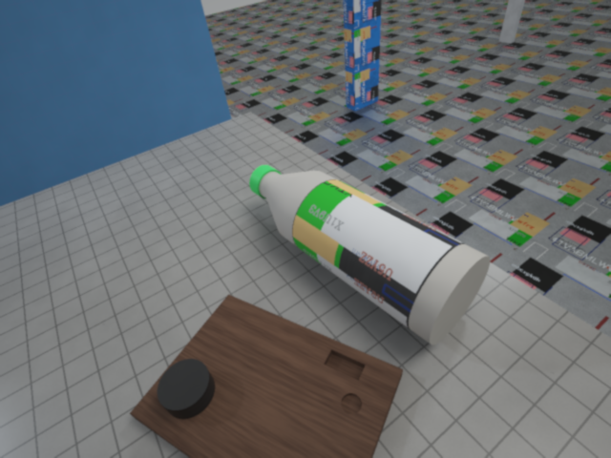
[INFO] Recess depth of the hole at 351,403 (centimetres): 0.3
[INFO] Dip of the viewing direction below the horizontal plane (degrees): 42
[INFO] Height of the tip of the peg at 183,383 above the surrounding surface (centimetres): 1.3
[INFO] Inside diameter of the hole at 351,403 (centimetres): 1.2
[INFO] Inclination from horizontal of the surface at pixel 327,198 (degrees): 13
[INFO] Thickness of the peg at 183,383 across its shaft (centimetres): 3.1
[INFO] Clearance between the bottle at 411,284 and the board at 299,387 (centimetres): 2.2
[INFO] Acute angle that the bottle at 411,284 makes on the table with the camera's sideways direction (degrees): 48
